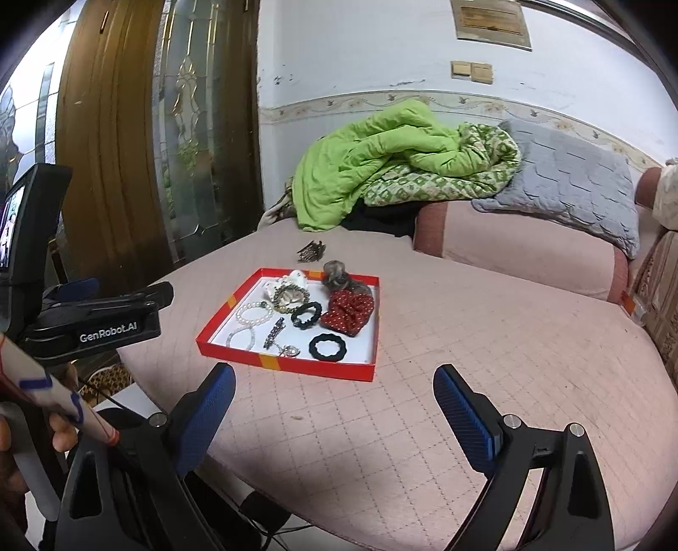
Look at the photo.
Is the spot at pixel [524, 417] more remote from the camera than the spot at pixel [233, 319]? no
distance from camera to the spot at pixel [292, 462]? Somewhere near 23.3 centimeters.
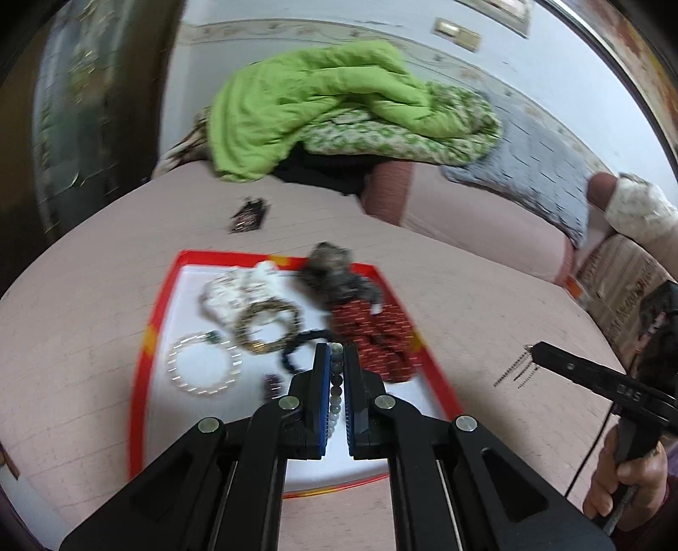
Is the spot at pixel [475, 348] more remote from the camera than the spot at pixel [319, 273]? yes
distance from camera to the spot at pixel [188, 207]? Somewhere near 42.2 centimeters.
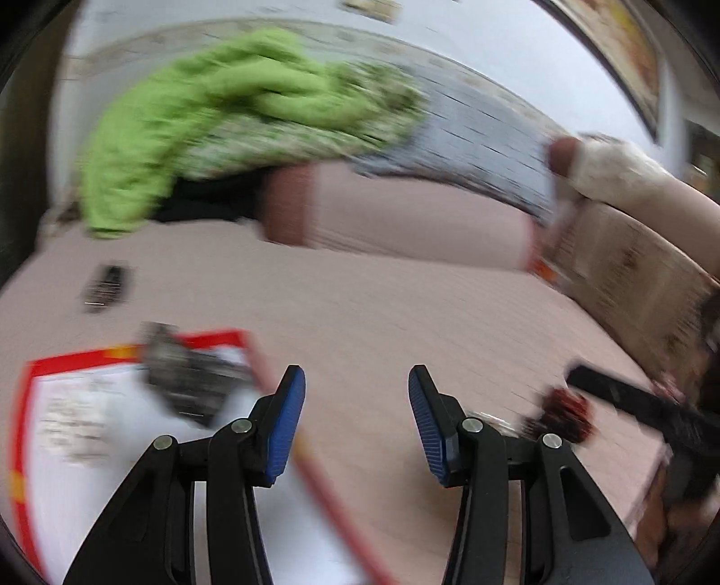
Is the spot at pixel [398, 375] more remote from the camera than the spot at pixel [414, 447]? yes
distance from camera to the spot at pixel [324, 166]? Somewhere near 53.8 centimeters.
